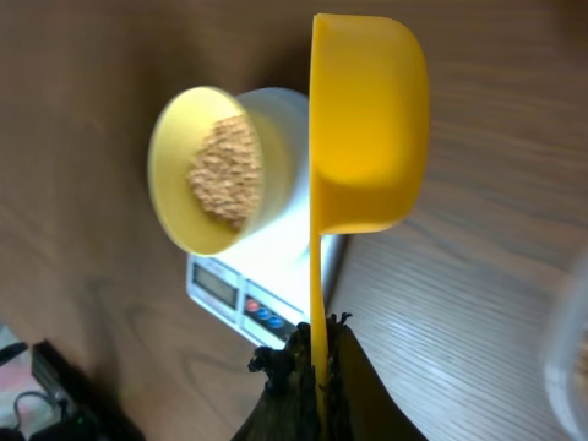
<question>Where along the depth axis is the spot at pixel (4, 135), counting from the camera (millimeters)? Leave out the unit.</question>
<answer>697</answer>
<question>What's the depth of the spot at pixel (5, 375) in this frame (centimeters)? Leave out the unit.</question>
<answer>102.6</answer>
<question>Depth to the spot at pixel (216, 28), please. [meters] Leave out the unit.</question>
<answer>0.372</answer>
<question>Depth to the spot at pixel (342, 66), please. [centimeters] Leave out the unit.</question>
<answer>10.0</answer>
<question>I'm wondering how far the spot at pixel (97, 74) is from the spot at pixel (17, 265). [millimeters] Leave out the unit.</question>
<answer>425</answer>
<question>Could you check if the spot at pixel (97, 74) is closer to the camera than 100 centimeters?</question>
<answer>Yep</answer>
